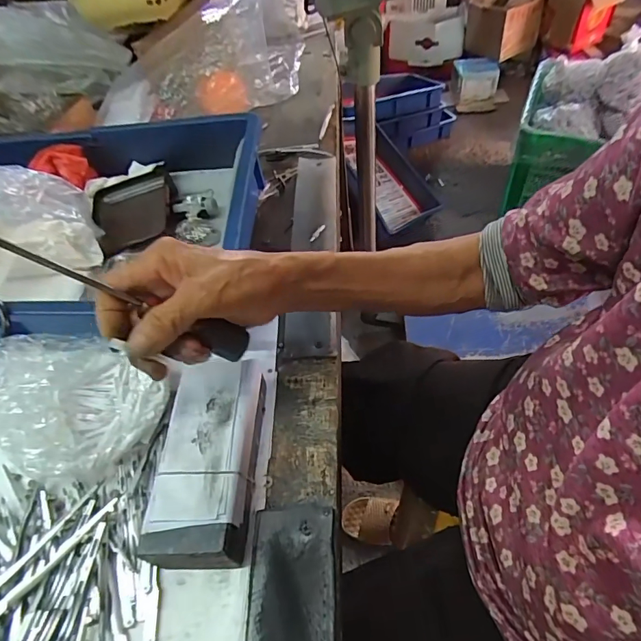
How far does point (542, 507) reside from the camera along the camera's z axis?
26.6 centimetres

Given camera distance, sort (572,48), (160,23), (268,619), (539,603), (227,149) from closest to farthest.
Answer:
(539,603) < (268,619) < (227,149) < (160,23) < (572,48)

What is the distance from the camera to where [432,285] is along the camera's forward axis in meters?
0.351

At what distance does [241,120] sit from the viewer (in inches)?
21.28

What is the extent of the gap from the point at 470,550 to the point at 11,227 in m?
0.521

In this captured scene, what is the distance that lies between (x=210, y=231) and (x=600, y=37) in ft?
7.539

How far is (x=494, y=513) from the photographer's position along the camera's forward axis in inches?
12.37

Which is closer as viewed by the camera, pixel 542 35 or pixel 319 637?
pixel 319 637

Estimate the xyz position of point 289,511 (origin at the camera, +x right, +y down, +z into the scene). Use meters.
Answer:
(-0.023, 0.142, 0.314)

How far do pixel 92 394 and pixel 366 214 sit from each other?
2.491ft

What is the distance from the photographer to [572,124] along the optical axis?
1172 millimetres

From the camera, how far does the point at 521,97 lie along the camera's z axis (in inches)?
81.06

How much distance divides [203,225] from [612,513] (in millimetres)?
466

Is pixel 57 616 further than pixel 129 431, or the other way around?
pixel 129 431

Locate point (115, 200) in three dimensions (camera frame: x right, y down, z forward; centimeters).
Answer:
(-25.5, -14.8, 57.5)

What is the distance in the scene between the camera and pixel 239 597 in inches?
11.29

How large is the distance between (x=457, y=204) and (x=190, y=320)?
159.5 cm

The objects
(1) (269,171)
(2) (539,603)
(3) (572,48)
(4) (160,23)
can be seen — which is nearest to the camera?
(2) (539,603)

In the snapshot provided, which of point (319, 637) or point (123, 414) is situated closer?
point (319, 637)

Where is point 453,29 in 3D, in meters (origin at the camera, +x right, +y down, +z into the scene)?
(0.639, -1.385, 2.128)

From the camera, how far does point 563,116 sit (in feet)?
3.914

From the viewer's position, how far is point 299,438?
14.25 inches

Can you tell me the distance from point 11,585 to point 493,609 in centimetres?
34.2
